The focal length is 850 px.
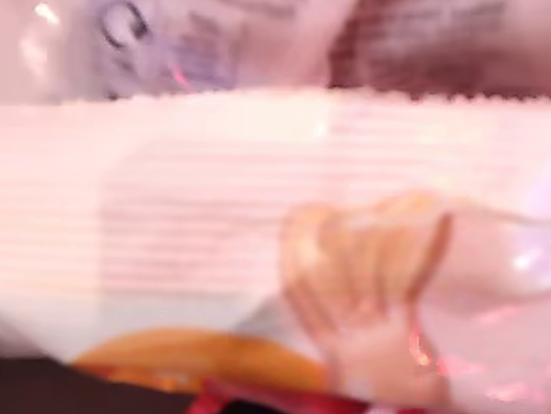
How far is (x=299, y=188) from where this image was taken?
92 millimetres

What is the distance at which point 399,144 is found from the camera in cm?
9.1

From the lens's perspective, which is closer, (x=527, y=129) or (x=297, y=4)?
(x=527, y=129)

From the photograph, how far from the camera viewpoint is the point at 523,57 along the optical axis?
119 mm

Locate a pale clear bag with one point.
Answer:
(368, 224)

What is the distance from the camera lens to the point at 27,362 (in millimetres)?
186

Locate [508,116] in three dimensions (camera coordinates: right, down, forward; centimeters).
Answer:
(2.5, -1.0, 9.0)

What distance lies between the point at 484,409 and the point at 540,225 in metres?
0.025

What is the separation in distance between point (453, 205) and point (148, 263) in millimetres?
34

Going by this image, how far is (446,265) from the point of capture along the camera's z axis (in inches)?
3.54

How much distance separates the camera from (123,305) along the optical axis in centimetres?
9.7

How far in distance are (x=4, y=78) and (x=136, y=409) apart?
8.8 cm

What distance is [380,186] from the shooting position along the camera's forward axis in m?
0.090

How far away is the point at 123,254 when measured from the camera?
3.77 inches

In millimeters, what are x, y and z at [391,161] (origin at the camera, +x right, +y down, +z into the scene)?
(12, -5, 90)

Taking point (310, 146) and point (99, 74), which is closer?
point (310, 146)
